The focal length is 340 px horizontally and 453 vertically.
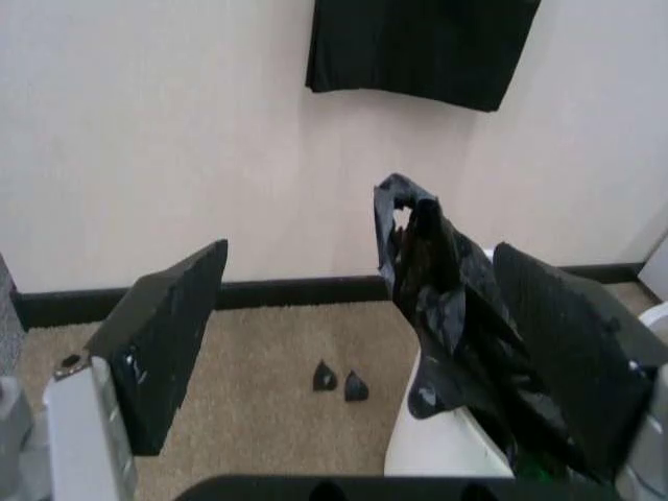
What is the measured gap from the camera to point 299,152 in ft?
1.774

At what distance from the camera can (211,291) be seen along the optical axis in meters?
0.114

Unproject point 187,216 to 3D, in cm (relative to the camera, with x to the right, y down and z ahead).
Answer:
(-23.7, -4.7, 55.0)

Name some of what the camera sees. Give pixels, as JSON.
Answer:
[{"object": "bag", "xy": [438, 293]}]

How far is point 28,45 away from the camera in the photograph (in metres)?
0.388

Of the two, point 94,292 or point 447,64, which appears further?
point 94,292

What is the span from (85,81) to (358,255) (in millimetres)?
483

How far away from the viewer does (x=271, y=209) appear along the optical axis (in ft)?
1.908

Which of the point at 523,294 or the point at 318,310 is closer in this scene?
the point at 523,294

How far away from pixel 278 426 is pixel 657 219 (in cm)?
103.4

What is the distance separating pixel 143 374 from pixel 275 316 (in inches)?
23.98

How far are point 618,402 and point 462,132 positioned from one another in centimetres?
58.3

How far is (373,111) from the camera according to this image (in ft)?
1.756

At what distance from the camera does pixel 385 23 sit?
0.434 m

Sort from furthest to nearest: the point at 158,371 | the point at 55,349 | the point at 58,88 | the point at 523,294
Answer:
1. the point at 55,349
2. the point at 58,88
3. the point at 523,294
4. the point at 158,371

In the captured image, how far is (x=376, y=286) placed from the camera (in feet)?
2.418

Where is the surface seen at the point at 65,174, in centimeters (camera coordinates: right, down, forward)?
(-37.8, -8.5, 47.0)

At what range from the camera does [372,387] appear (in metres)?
0.627
